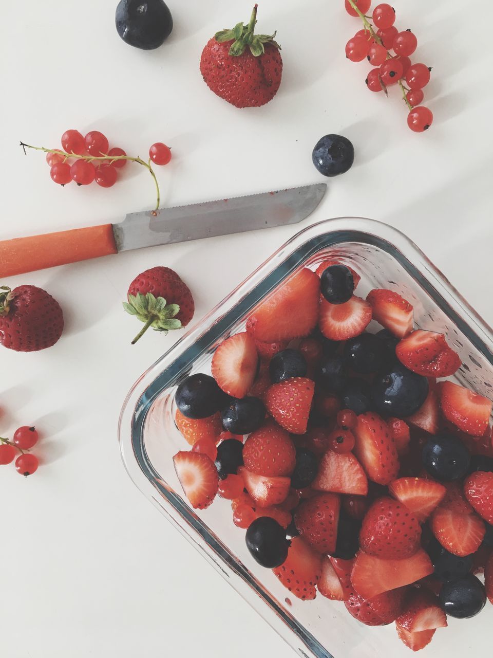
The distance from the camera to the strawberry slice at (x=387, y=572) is 0.227 m.
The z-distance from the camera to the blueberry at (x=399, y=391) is 0.226 m.
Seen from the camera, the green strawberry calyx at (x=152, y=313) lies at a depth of 0.255 m.
